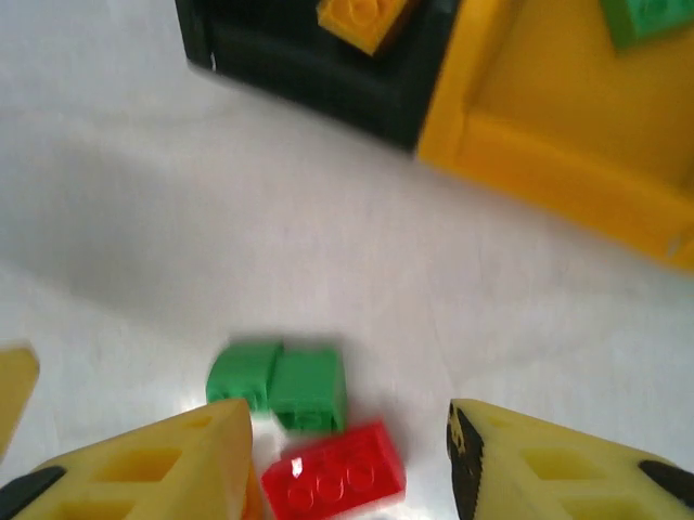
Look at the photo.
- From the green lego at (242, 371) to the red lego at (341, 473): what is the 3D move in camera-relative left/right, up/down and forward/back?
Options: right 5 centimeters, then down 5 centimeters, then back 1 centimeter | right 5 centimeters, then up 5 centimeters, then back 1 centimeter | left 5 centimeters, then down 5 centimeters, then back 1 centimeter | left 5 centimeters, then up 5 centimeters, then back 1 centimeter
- right 5 centimeters, then down 5 centimeters, then back 1 centimeter
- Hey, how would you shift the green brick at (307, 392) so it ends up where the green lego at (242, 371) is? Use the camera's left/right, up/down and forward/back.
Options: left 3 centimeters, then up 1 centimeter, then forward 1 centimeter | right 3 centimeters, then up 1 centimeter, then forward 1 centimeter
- left 3 centimeters, then up 1 centimeter, then forward 1 centimeter
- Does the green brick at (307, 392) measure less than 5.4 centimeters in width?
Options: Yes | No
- Yes
